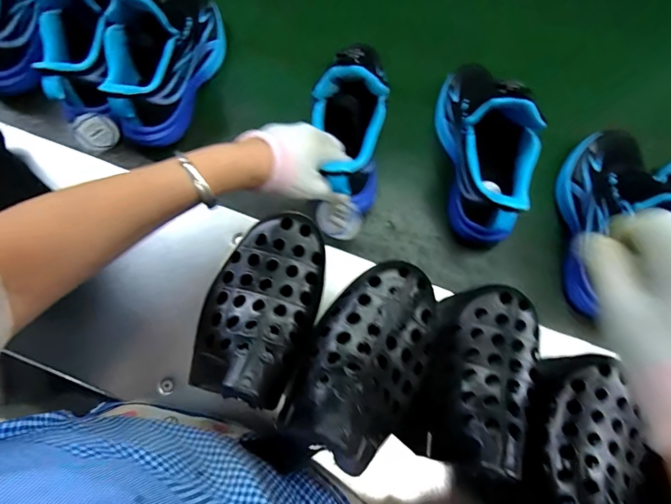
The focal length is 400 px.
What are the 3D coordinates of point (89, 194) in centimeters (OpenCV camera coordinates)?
(-18.3, -4.3, 29.7)

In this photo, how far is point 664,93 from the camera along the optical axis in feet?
2.963

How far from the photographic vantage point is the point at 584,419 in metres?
0.297

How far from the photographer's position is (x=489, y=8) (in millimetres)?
789

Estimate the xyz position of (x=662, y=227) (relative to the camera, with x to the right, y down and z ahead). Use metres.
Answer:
(0.167, -0.012, 0.202)

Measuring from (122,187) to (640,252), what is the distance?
1.118ft

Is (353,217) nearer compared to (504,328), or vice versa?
(504,328)

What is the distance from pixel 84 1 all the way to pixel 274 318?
44.6 centimetres

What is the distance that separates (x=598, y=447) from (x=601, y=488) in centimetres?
2.7

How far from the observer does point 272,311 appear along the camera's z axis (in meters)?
0.281

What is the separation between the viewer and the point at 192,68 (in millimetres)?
503

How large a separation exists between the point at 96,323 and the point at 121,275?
0.065m

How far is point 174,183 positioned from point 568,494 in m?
0.368

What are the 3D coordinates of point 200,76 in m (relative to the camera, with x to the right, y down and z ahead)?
(-0.179, -0.232, 0.526)

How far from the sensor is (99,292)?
17.97 inches

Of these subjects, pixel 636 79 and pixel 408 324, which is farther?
pixel 636 79

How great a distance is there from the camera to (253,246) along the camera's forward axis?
0.303 meters

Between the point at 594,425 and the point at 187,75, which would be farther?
the point at 187,75

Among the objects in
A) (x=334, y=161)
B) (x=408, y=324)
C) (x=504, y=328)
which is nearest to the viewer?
(x=408, y=324)

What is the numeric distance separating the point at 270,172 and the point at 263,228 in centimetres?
6.6

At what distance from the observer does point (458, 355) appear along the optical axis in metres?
0.329

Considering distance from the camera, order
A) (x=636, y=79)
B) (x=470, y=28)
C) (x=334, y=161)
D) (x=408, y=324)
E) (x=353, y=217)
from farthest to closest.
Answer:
1. (x=636, y=79)
2. (x=470, y=28)
3. (x=353, y=217)
4. (x=334, y=161)
5. (x=408, y=324)

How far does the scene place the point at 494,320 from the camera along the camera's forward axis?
331 mm
